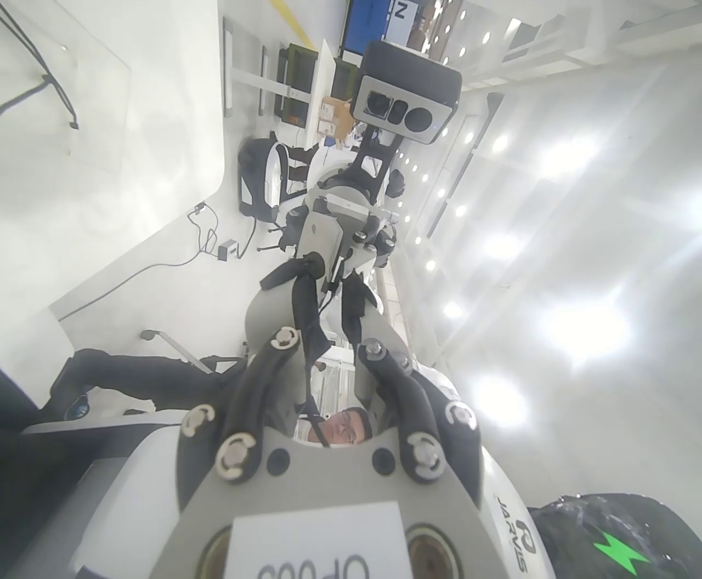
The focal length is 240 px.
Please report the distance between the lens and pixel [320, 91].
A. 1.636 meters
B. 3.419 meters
A. 1.636 meters
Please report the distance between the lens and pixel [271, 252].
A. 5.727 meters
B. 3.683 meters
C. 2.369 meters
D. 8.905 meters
B. 3.683 meters
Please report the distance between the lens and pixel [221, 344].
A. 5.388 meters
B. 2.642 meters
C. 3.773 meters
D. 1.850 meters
B. 2.642 meters
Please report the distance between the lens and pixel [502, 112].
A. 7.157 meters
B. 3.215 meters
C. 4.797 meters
C. 4.797 meters
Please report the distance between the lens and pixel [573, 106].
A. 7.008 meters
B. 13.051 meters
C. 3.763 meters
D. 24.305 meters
C. 3.763 meters
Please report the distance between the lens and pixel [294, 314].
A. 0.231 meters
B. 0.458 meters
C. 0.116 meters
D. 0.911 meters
C. 0.116 meters
